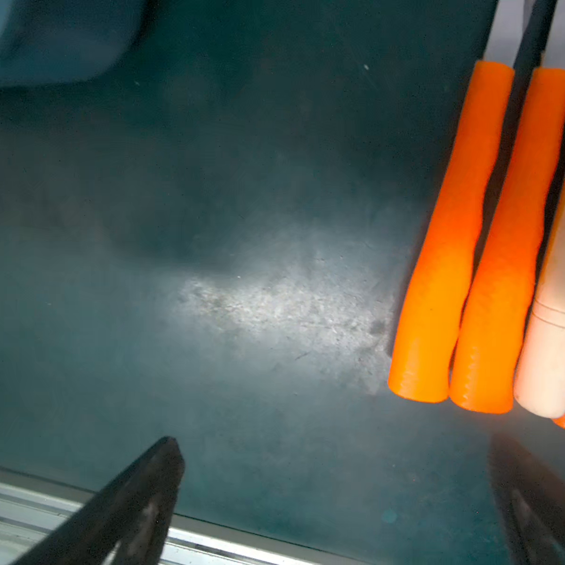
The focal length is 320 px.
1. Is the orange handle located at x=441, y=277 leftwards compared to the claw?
No
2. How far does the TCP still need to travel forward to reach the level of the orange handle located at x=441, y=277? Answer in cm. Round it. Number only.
7
